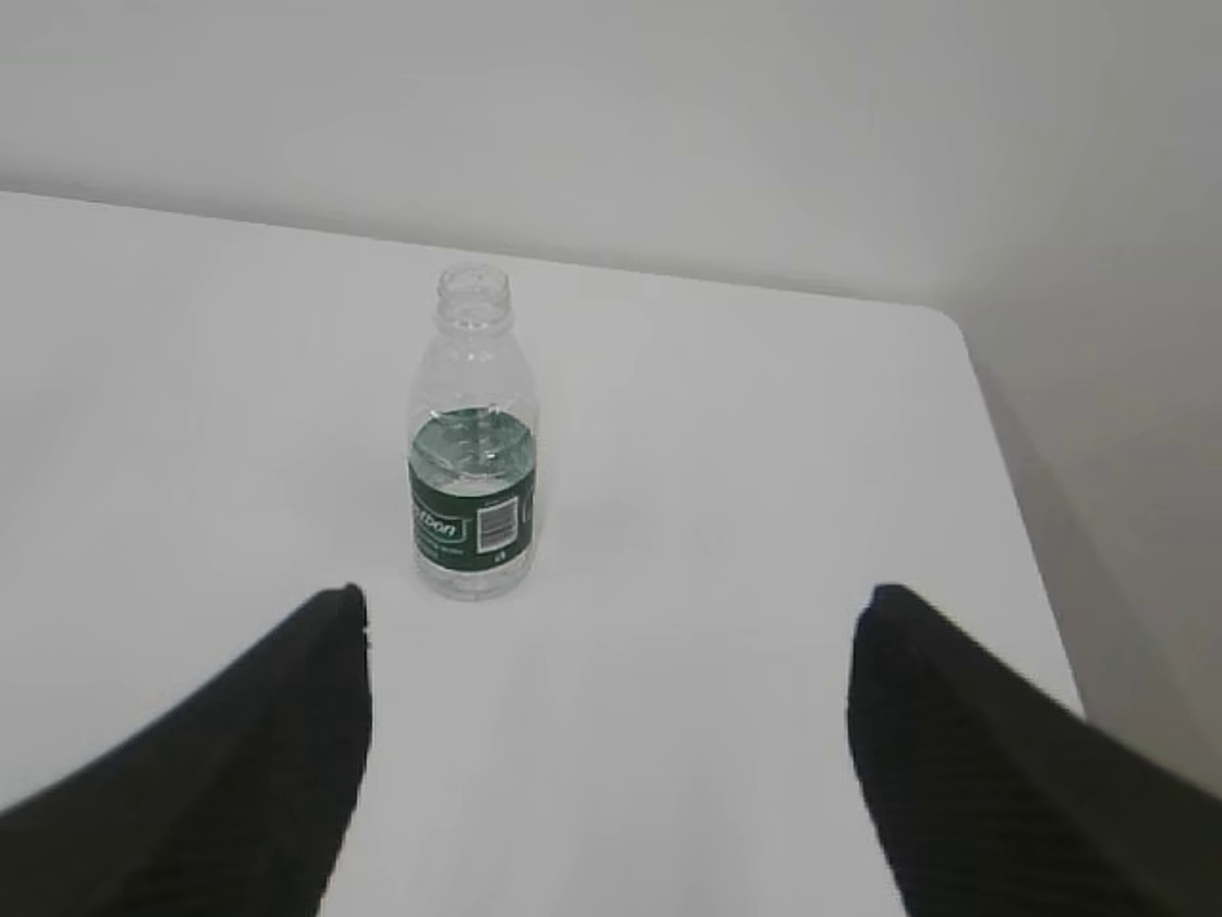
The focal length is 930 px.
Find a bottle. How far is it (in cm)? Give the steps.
Pixel: (472, 415)
Edges: (409, 431), (535, 431)
Apparent span = 535 − 409 = 126 px
Physical span ≈ 5.6 cm
Depth = focal length × physical span ÷ apparent span = 930 × 5.6 ÷ 126 = 41.3 cm
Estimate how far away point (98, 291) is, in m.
0.636
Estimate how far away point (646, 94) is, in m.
0.654
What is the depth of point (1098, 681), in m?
1.077
